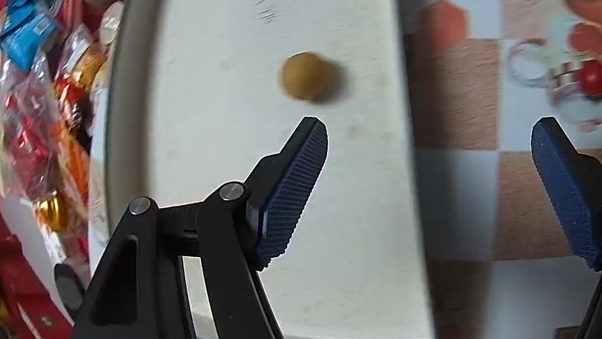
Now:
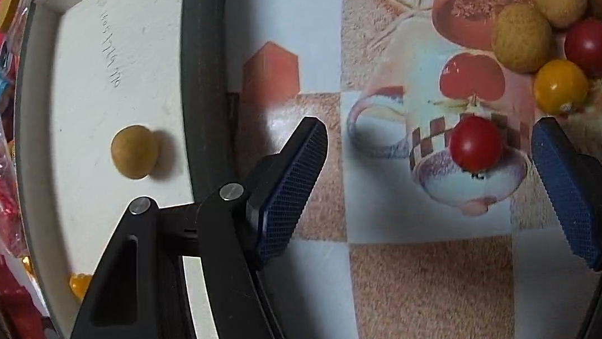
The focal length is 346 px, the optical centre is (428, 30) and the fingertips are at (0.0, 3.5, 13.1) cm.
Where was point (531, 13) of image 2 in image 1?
out of view
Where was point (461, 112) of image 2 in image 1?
[581, 60]
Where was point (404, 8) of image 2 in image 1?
out of view
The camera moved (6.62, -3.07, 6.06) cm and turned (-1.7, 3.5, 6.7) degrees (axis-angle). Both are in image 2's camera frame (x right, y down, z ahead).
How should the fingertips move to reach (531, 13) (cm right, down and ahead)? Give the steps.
In image 1: out of view, so can't triangulate
Depth by eye ≈ 12.7 cm
Right of the camera = (x − centre x) × depth ÷ focal length = (531 − 428) × 12.7 ÷ 346 = 3.8 cm
Down from the camera = (y − centre y) × depth ÷ focal length = (13 − 30) × 12.7 ÷ 346 = -0.6 cm
Offset = (right, down, depth) − fingertips = (3.8, -0.6, 12.7) − (0.0, 3.5, 13.1) = (3.8, -4.1, -0.4) cm
Between the fingers? no
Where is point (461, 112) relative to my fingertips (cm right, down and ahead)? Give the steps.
In image 1: (581, 60)
Lens distortion: too large to triangulate
Depth by eye ≈ 13.4 cm
Right of the camera = (x − centre x) × depth ÷ focal length = (461 − 428) × 13.4 ÷ 346 = 1.3 cm
Down from the camera = (y − centre y) × depth ÷ focal length = (112 − 30) × 13.4 ÷ 346 = 3.2 cm
Offset = (right, down, depth) − fingertips = (1.3, 3.2, 13.4) − (0.0, 3.5, 13.1) = (1.3, -0.3, 0.3) cm
Between the fingers? yes
